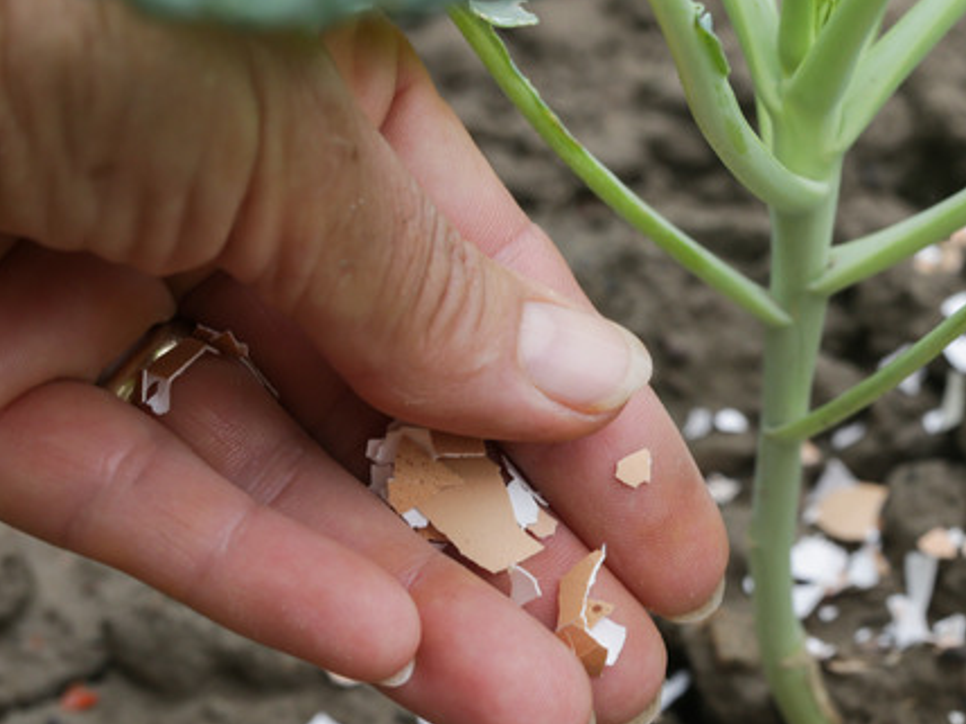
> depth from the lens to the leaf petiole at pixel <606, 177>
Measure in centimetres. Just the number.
32.7
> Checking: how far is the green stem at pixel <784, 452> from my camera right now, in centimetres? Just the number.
36.7
